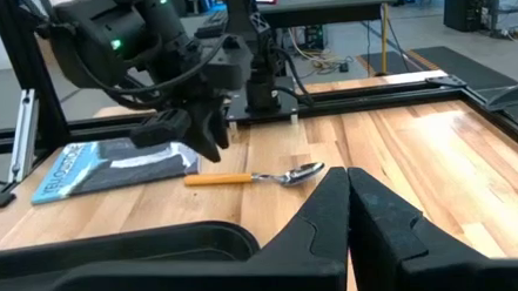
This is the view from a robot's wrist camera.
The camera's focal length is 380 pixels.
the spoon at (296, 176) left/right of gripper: Left.
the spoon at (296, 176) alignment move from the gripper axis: Left: 3 cm and down: 19 cm.
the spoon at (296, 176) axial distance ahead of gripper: 33 cm.
